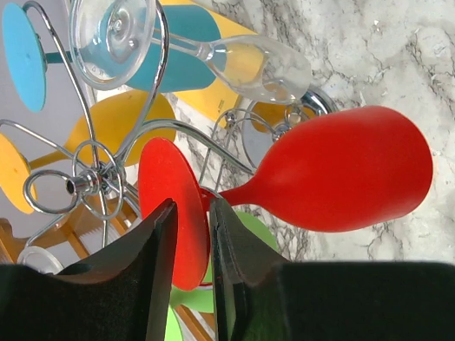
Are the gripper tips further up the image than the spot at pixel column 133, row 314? yes
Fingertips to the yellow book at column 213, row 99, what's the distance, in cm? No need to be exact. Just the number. 41
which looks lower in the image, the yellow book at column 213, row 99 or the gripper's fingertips the gripper's fingertips
